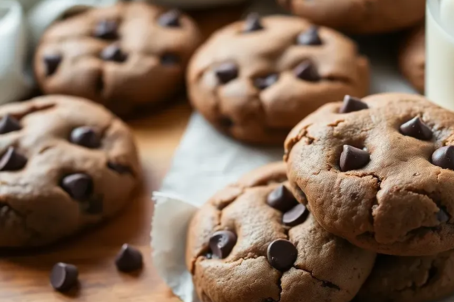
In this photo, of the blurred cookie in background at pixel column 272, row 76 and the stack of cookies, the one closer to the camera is the stack of cookies.
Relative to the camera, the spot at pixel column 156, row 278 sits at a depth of 387mm.
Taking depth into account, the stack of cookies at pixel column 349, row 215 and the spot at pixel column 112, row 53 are 161mm apart.
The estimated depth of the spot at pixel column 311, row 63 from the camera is 436mm.
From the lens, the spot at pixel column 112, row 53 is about 448mm away.
